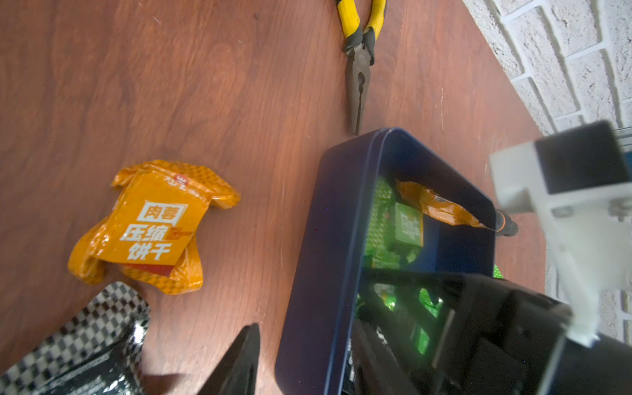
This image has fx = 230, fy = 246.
- How far are the surface at (188, 210) and the surface at (148, 289) from each other? [cm] Leave out the unit.
= 5.0
- If you stretched a string from the surface at (143, 295) straight to the surface at (291, 380), how long would it be? [cm] Leave out the unit.
= 10.0
- how far past the surface at (143, 295) is the surface at (475, 126), depth-wise
[cm] Leave out the unit.
= 25.7
